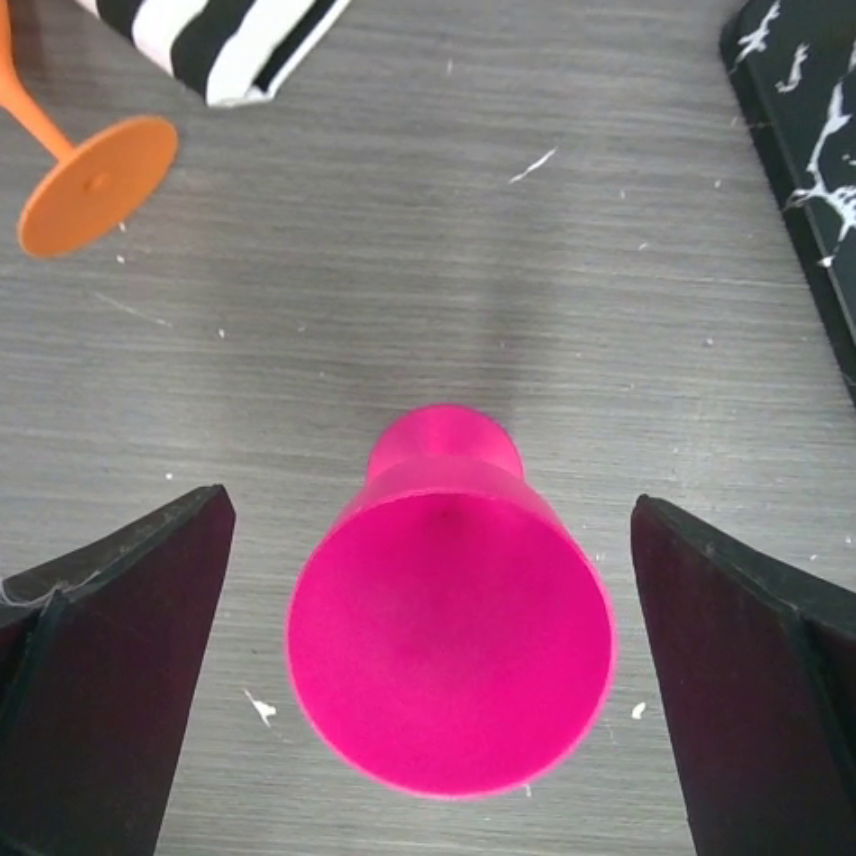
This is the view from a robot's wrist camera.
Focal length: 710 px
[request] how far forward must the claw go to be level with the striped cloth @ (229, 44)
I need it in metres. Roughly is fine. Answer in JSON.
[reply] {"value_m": 0.22}
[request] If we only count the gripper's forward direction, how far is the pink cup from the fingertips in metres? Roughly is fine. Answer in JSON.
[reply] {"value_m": 0.01}
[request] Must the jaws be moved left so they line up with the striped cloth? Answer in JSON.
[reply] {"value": true}
